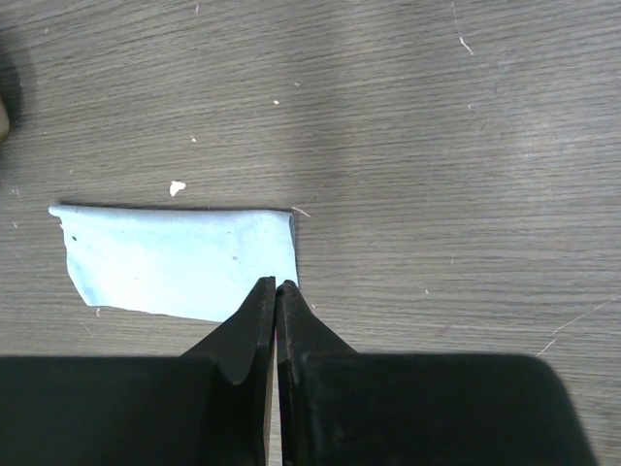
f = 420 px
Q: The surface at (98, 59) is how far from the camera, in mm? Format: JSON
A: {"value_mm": 193}
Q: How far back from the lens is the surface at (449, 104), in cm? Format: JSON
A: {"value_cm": 17.0}
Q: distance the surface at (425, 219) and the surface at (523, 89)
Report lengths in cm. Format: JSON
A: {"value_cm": 6.2}
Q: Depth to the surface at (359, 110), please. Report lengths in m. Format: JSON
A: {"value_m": 0.178}
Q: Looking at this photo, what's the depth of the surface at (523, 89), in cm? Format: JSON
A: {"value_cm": 16.3}
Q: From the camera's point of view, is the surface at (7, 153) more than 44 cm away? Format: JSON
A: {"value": false}
